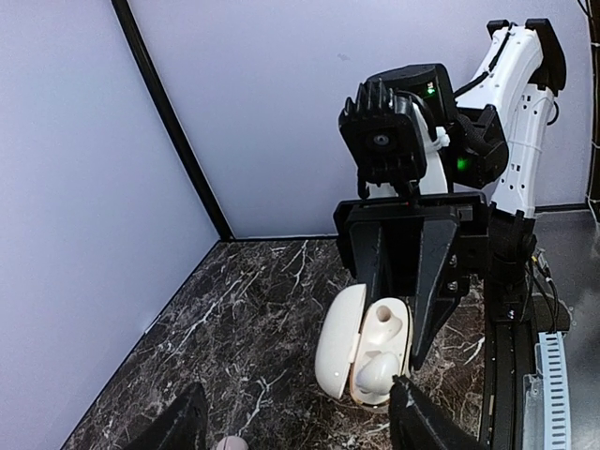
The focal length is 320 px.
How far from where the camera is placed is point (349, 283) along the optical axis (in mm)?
622

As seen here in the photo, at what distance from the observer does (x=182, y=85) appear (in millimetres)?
765

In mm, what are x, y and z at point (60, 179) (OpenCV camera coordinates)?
(-496, -100, 561)

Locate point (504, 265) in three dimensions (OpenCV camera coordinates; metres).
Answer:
(0.334, 0.062, 0.428)

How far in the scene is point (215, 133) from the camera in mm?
821

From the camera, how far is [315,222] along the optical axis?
2.845ft

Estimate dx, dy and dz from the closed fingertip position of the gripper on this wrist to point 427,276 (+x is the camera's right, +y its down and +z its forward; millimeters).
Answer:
(66, -29, 58)

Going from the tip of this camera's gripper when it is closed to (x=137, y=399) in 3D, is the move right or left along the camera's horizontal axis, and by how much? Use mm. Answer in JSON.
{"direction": "left", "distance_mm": 308}

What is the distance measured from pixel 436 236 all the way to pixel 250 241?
74.9 cm

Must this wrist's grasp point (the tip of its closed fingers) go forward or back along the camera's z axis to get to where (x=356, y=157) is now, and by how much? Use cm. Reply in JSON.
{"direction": "forward", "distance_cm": 6.6}

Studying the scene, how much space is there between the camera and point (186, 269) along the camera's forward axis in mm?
868

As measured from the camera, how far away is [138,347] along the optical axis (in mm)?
653

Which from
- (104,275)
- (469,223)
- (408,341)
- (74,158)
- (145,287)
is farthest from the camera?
(145,287)

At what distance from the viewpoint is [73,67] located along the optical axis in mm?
568

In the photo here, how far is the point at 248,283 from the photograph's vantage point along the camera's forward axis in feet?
2.391

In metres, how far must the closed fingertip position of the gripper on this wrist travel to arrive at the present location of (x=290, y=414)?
0.403

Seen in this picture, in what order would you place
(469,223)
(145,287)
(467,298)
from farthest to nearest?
1. (145,287)
2. (467,298)
3. (469,223)

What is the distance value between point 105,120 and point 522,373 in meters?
0.954

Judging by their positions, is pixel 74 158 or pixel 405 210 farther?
pixel 74 158

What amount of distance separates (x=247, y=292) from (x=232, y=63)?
0.529 m

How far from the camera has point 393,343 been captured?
5.06 inches

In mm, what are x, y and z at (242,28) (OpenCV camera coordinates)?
(-110, -435, 612)

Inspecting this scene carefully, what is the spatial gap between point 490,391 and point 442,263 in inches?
13.26

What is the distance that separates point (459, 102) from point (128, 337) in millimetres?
798

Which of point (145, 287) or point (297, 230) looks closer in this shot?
point (145, 287)

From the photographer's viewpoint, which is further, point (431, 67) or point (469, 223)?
point (431, 67)

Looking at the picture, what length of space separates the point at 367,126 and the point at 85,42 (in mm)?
811
